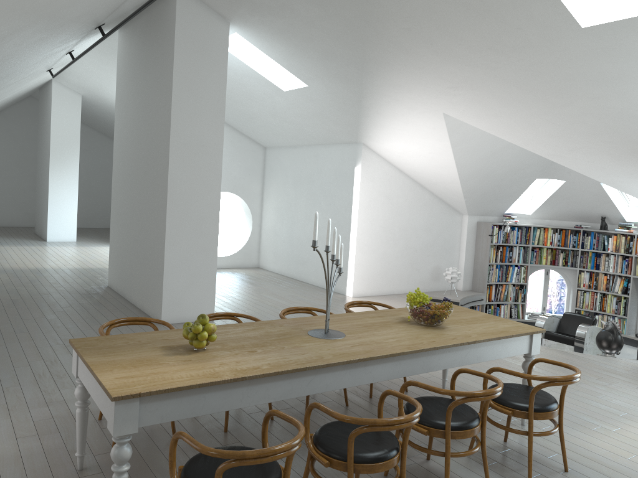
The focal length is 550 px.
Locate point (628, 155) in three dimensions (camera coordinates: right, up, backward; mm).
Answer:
(3450, 743, -6159)

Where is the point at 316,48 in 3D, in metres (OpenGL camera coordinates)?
(-0.03, 2.12, -6.72)

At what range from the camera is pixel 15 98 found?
13.7m

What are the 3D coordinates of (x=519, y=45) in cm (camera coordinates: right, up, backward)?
(184, 163, -508)

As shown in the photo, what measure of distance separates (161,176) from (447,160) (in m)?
4.24

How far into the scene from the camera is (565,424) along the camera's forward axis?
4536 mm

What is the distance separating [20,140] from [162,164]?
12.8 meters

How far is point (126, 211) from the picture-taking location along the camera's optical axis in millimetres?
8196

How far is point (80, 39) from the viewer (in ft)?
23.5

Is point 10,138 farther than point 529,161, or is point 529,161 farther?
point 10,138

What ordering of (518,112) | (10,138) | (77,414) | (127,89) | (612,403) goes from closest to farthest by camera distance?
(77,414) → (612,403) → (518,112) → (127,89) → (10,138)

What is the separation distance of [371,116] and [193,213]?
2.93 m

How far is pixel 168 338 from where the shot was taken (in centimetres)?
348

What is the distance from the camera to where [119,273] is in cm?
848

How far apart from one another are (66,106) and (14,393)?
1140 centimetres

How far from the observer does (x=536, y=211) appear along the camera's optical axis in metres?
10.9

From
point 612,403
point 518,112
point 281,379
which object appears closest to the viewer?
point 281,379

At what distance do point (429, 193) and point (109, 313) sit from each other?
5904 millimetres

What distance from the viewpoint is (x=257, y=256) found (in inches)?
476

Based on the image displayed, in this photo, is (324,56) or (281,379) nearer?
(281,379)

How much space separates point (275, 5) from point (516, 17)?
2678mm

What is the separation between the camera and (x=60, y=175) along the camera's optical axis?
14240mm
